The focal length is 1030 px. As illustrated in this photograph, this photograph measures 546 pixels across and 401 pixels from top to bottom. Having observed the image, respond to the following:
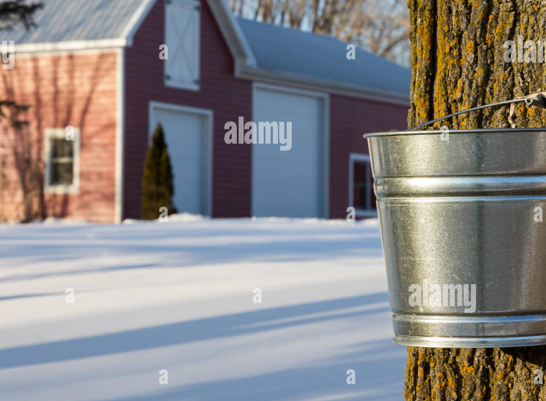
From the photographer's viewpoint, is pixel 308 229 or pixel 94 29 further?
pixel 94 29

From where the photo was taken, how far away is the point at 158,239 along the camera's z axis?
508 inches

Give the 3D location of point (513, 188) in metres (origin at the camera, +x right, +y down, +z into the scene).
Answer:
(0.58, -0.03, 2.49)

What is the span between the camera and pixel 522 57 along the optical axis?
9.46ft

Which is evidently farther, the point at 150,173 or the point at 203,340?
the point at 150,173

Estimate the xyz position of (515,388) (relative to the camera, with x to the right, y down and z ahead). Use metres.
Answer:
(0.67, 0.52, 2.87)

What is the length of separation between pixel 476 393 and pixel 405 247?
1.93 ft

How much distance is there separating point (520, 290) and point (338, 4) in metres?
35.5

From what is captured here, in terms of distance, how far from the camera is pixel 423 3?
304 cm

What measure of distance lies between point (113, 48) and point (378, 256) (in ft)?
29.3

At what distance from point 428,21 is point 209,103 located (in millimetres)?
17488

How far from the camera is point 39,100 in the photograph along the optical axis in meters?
19.2

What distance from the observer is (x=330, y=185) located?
23.1m

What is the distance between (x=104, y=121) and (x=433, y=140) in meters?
16.5

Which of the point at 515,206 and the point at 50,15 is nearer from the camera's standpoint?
the point at 515,206

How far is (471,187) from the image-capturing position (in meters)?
2.49

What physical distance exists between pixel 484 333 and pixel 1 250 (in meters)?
9.74

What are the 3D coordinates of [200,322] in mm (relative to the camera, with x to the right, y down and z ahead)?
(-496, 831, 7036)

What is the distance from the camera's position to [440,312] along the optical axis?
2.55 metres

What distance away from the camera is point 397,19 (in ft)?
122

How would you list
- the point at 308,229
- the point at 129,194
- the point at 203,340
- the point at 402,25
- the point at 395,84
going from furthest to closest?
the point at 402,25, the point at 395,84, the point at 129,194, the point at 308,229, the point at 203,340

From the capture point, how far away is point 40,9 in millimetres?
19443

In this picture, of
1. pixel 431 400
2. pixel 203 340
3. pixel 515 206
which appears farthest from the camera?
pixel 203 340
